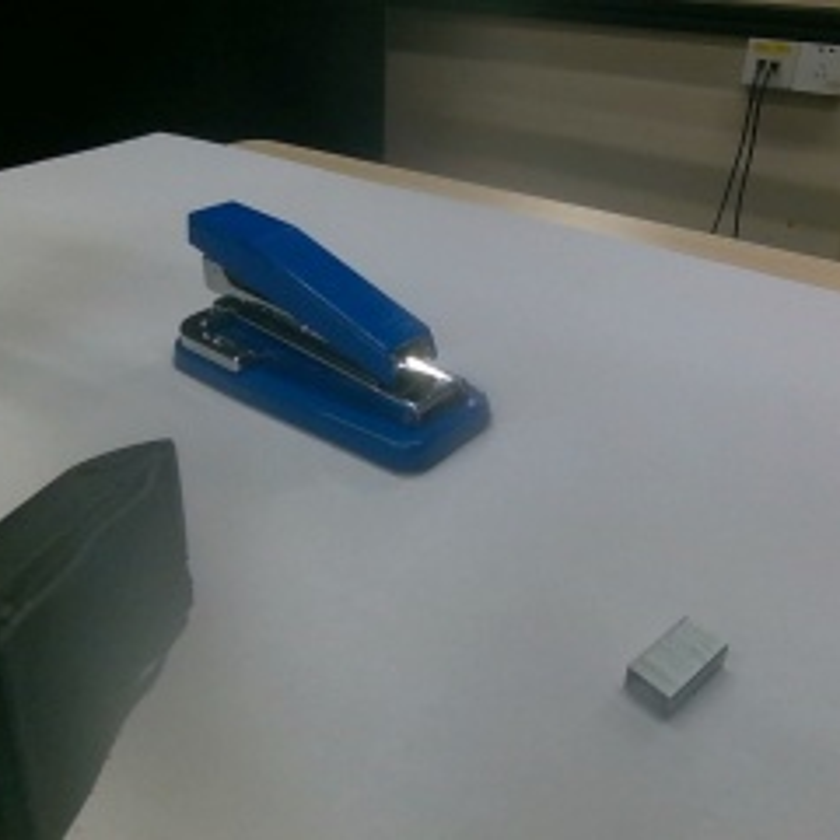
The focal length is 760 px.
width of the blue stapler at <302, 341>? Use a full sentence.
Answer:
The breadth of the blue stapler at <302, 341> is about 58 mm.
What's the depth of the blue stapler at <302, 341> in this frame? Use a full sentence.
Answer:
The distance between the camera and the blue stapler at <302, 341> comes out to 283 mm.
